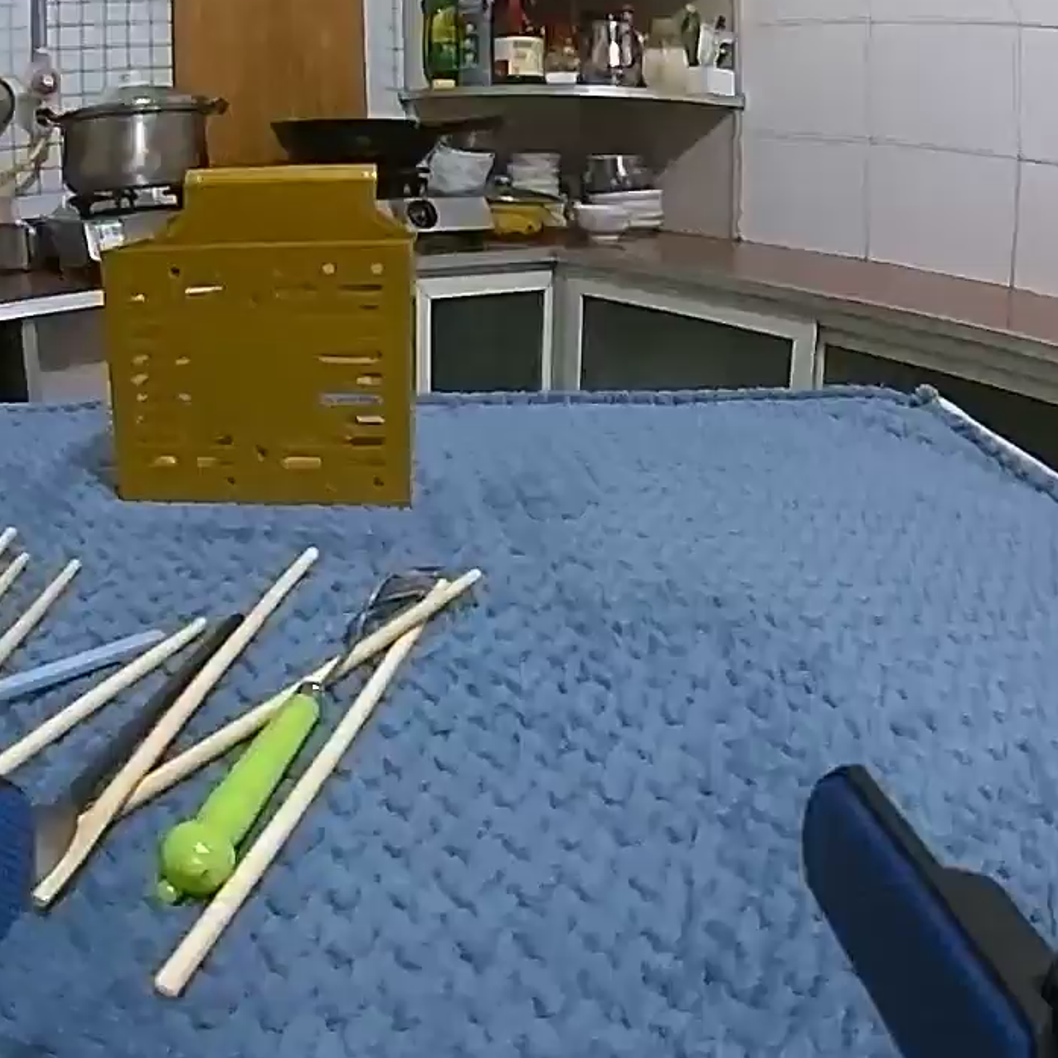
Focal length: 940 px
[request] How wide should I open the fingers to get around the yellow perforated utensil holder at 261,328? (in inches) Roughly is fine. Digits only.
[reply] 6
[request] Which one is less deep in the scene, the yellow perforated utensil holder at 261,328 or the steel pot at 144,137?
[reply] yellow perforated utensil holder
